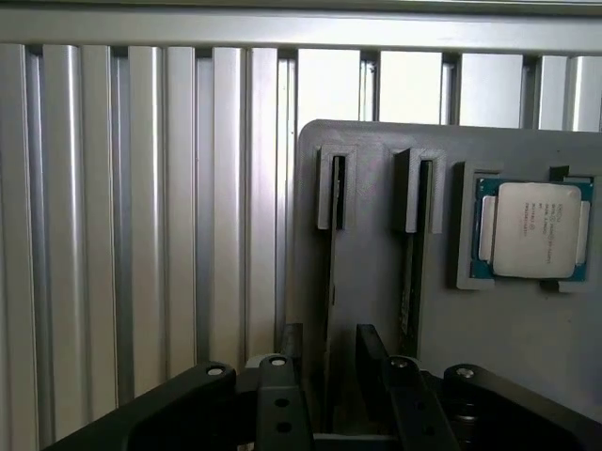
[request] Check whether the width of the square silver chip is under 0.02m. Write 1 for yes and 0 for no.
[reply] 0
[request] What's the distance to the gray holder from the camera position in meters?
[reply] Somewhere near 0.172m.
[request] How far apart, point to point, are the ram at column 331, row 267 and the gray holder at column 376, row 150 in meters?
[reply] Around 0.061m.
